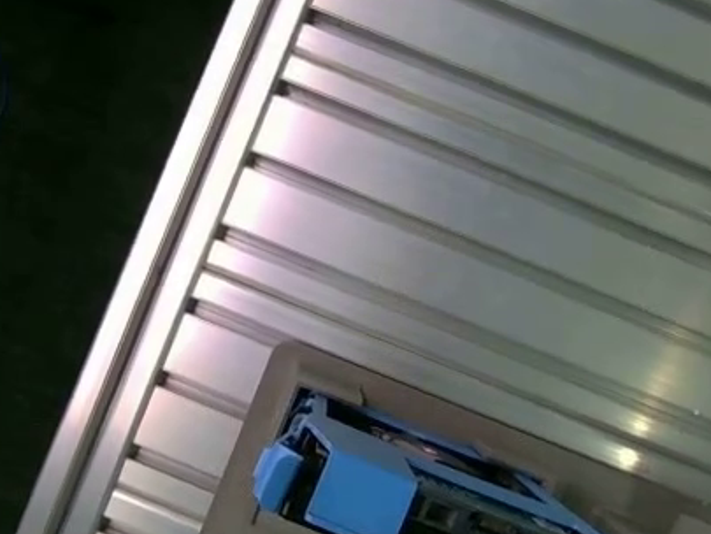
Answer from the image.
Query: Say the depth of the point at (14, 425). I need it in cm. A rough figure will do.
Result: about 112 centimeters
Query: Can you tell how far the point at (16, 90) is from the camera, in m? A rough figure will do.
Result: about 1.15 meters
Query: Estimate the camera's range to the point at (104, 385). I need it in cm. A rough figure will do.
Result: about 34 centimeters
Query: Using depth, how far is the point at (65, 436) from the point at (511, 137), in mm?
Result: about 271 millimeters
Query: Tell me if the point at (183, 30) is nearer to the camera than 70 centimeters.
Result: no
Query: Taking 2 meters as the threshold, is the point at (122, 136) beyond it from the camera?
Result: no
